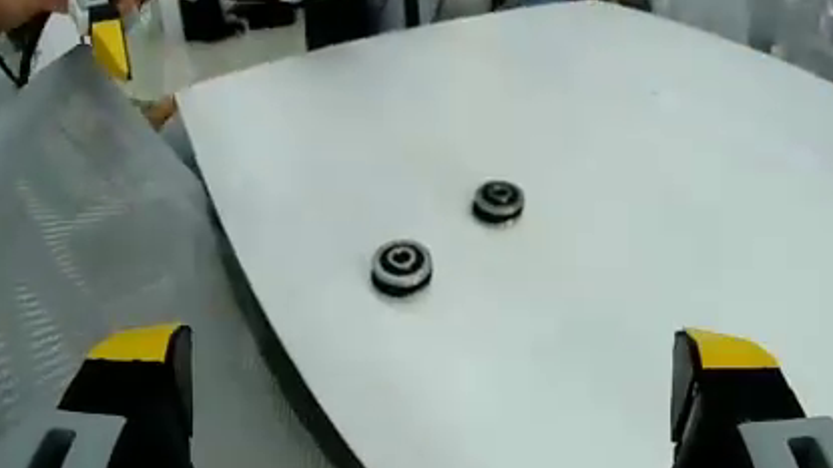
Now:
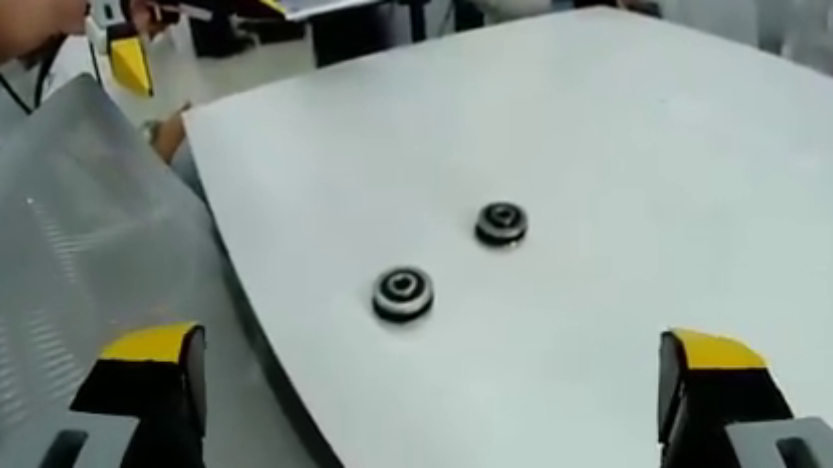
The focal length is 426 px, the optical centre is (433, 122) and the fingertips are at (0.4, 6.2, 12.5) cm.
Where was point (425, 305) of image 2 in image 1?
[424, 279]
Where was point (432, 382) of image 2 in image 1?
[430, 359]
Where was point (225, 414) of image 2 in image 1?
[221, 392]
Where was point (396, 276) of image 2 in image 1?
[395, 249]
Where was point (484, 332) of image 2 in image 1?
[483, 307]
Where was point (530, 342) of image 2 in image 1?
[529, 318]
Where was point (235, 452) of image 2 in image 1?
[231, 431]
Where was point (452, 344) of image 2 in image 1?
[451, 320]
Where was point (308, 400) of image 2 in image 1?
[307, 376]
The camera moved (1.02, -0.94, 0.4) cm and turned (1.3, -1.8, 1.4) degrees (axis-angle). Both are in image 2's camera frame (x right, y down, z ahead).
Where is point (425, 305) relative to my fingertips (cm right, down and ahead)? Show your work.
In image 1: (424, 279)
Lens distortion: small
With the camera's turn undone = (424, 279) rotated by (-1.3, 1.8, -1.4) degrees = (441, 290)
Parallax in x = 441 - 425 = 16 px
Pixels from centre = 441 - 433 = 8 px
Depth = (focal length * move right - pixels from centre * move ahead) / parallax = (426 * 1.02 - 8 * 0.4) / 16 = (434.52 - 3.2) / 16 = 431.32 / 16 = 27.0 cm
Right of the camera ≈ -0.6 cm
Down from the camera ≈ 12.4 cm
Offset = (right, down, depth) - fingertips = (-0.6, 12.4, 27.0) - (0.4, 6.2, 12.5) = (-1.0, 6.2, 14.5) cm
Is that point where the fingertips would close? no
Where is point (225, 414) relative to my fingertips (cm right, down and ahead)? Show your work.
In image 1: (221, 392)
Lens distortion: too large to triangulate
Estimated depth ≈ 18.5 cm
Right of the camera ≈ -12.2 cm
Down from the camera ≈ 17.2 cm
Offset = (right, down, depth) - fingertips = (-12.2, 17.2, 18.5) - (0.4, 6.2, 12.5) = (-12.6, 11.0, 6.0) cm
Is that point where the fingertips would close? no
